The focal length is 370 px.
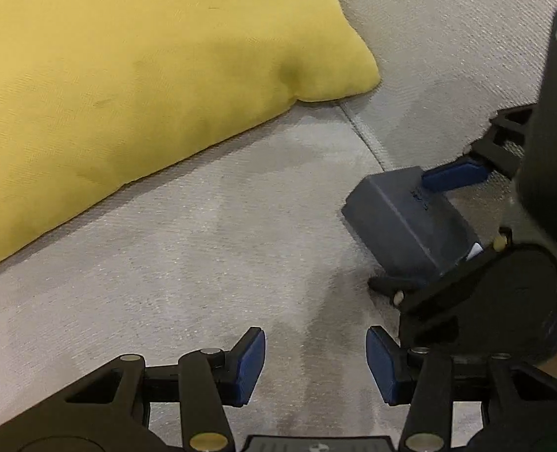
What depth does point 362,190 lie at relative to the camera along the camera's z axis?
0.206m

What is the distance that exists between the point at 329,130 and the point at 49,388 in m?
0.255

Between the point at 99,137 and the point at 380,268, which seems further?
the point at 380,268

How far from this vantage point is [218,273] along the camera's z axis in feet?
0.683

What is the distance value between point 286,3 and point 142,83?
0.102m

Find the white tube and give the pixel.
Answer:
(475, 252)

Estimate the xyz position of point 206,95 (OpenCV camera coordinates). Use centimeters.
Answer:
(-4.2, -7.5, 20.1)

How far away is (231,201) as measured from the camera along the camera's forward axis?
0.756ft

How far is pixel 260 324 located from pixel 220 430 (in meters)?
0.135

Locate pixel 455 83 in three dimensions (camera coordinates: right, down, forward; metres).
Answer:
(0.115, -0.097, 0.214)

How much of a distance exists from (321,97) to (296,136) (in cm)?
3.4

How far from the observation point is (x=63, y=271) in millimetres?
197

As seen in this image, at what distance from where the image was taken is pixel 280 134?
0.850 feet

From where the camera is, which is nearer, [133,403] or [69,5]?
[133,403]

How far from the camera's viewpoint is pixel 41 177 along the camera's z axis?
170 millimetres

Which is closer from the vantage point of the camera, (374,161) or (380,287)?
(380,287)

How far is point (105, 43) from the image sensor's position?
0.538ft

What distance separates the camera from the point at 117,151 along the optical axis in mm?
190
